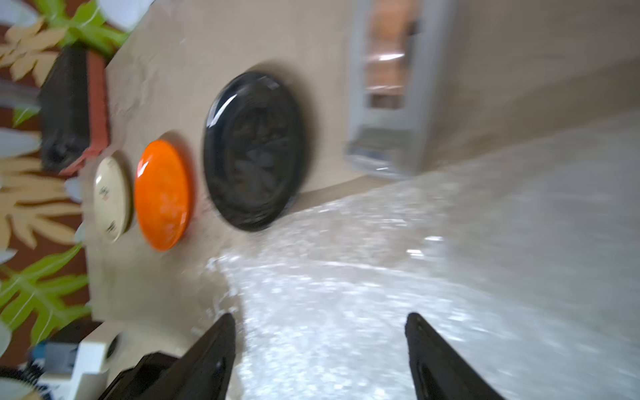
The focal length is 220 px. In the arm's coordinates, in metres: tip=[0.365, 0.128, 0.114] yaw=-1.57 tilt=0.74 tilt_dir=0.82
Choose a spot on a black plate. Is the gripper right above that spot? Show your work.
Black plate: at (254, 129)
Spot straight below the gripper: (387, 270)
Error right in the image ≈ -0.139 m
Error up in the image ≈ 0.123 m
Image right, in the arm's axes = (cos(yaw), sin(yaw)) = (cos(-1.57), sin(-1.57)) = (0.001, -1.000)
Image up, in the arm's axes = (-sin(yaw), cos(yaw)) = (1.000, 0.001)
Move = error right × image right + error up × image up = -0.139 × (0.001, -1.000) + 0.123 × (1.000, 0.001) = (0.123, 0.139) m
New position = tip + move = (0.365, 0.128) + (0.123, 0.139) = (0.488, 0.267) m
Distance to move = √(0.123² + 0.139²) = 0.186 m
Lined up (within 0.02 m)? 0.186 ≥ 0.02, so no
